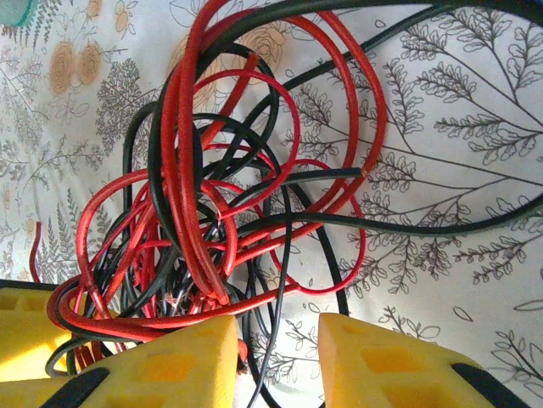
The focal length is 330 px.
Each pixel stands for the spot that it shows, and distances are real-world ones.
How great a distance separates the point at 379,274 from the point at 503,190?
0.147ft

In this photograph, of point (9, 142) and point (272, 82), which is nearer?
point (272, 82)

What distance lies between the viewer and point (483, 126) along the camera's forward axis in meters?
0.10

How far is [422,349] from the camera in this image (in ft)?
0.23

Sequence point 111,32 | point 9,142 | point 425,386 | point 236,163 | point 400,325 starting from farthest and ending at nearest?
point 9,142 → point 111,32 → point 236,163 → point 400,325 → point 425,386

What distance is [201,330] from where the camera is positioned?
79 millimetres

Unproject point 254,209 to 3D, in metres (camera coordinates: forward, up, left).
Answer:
(0.137, -0.002, 0.008)

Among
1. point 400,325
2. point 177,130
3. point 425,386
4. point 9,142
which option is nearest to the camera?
point 425,386

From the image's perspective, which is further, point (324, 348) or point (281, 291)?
point (281, 291)

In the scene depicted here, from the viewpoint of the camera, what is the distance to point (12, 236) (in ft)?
0.96

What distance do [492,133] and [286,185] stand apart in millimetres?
69

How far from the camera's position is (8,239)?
0.30 m

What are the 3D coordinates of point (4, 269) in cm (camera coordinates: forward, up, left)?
(30.3, -6.1, 25.0)

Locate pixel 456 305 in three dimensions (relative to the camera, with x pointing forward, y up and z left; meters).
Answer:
(0.100, -0.031, -0.055)

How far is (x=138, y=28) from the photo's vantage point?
19.2 cm

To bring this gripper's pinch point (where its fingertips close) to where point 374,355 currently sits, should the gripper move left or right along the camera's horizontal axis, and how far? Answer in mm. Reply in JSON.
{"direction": "right", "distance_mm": 20}

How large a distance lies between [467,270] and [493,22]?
73mm

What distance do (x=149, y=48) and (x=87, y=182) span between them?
99 millimetres

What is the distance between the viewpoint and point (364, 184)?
0.12 metres

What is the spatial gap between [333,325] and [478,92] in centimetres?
7.9

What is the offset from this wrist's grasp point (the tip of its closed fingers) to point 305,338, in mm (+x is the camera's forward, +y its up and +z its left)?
(35, -17, -11)

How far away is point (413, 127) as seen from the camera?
0.11m

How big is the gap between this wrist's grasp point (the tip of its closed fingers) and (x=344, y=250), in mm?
41

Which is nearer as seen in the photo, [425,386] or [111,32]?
[425,386]

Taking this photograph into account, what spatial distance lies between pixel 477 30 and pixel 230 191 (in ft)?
0.35

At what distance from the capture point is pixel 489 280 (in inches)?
3.74

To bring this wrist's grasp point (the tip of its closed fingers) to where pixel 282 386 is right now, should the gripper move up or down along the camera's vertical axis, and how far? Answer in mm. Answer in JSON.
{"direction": "down", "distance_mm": 38}
